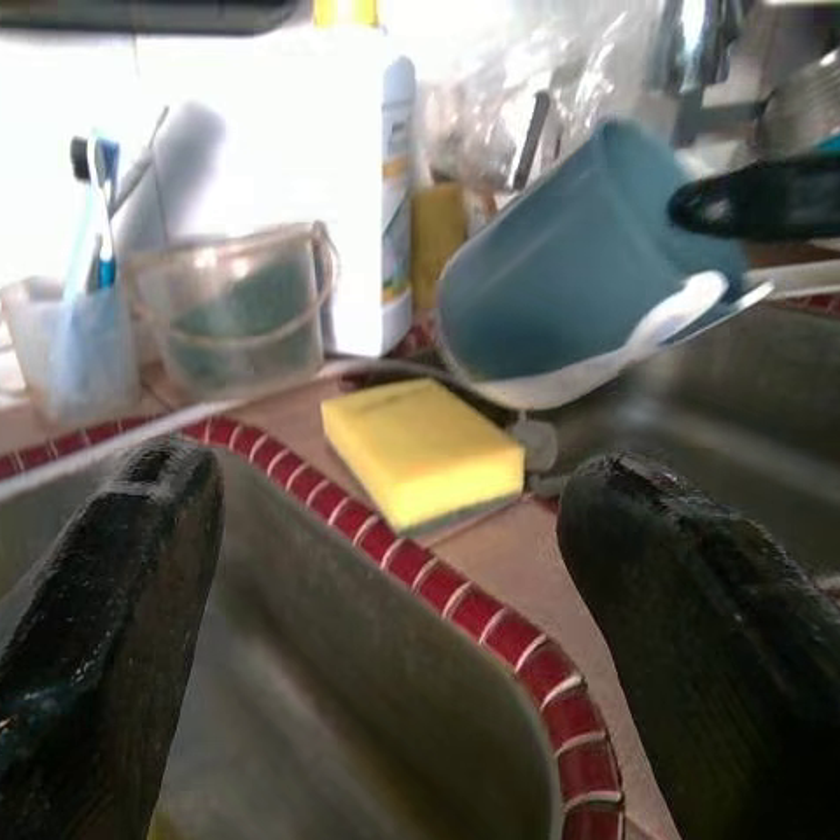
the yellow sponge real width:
73 mm
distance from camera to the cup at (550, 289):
247 mm
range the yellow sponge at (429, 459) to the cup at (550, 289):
107 mm
